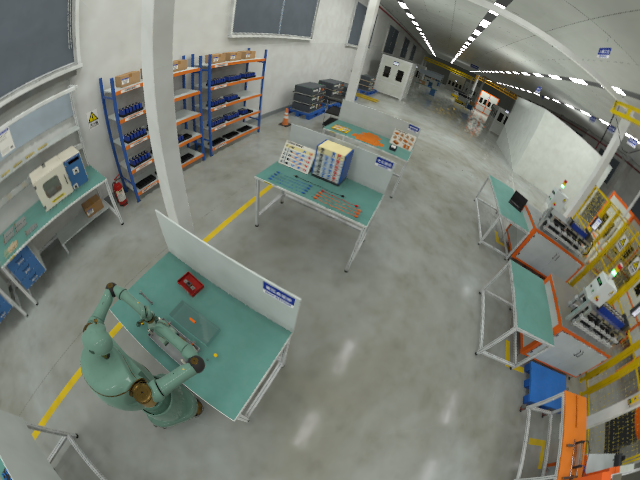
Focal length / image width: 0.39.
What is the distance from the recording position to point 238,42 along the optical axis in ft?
12.342

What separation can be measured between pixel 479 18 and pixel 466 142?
5.227 m

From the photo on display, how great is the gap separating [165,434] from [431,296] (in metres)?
3.323

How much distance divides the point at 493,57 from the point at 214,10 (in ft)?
54.120

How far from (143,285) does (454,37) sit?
17.795 metres

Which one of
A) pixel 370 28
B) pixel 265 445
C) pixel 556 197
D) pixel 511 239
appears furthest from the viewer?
pixel 511 239

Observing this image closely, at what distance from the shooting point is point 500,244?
4137mm

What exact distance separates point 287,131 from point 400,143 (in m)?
2.805

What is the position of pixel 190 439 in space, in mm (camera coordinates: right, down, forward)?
(-1092, 1682, 1442)

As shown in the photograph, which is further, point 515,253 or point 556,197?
point 515,253

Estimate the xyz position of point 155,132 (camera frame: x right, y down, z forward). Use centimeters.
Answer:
(-114.6, -74.9, 137.7)

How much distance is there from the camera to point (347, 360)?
2.260 metres

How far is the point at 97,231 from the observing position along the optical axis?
262.9 cm

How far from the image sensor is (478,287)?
323.3 cm

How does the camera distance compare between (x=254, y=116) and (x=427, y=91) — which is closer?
(x=254, y=116)

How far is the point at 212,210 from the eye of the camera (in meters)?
3.335

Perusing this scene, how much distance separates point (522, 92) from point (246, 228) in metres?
34.925

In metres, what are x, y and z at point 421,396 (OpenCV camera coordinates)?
(1.030, 1.589, 2.062)

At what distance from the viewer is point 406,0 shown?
6.178 metres

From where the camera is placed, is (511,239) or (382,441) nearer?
(382,441)

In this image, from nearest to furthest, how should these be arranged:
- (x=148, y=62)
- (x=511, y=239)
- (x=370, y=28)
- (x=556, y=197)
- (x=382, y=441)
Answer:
(x=148, y=62), (x=382, y=441), (x=556, y=197), (x=370, y=28), (x=511, y=239)

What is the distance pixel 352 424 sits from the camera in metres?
1.816

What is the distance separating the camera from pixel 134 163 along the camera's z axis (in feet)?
9.345
